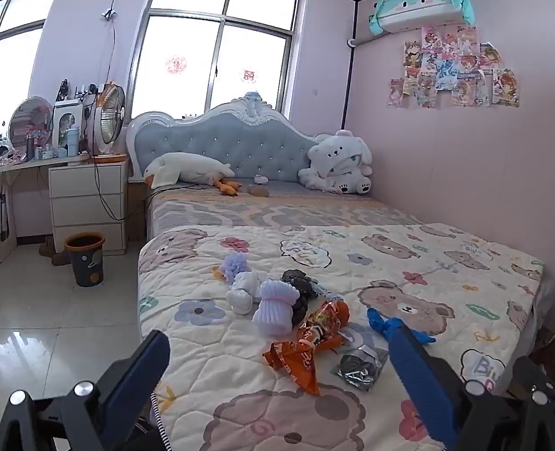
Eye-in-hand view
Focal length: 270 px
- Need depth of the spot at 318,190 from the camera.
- 2357 millimeters.
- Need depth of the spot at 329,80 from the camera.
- 2544 millimeters.
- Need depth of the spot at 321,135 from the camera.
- 2560 millimeters.
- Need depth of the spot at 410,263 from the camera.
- 835 millimeters.
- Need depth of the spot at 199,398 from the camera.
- 259 millimeters.
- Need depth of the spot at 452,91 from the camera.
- 1563 millimeters.
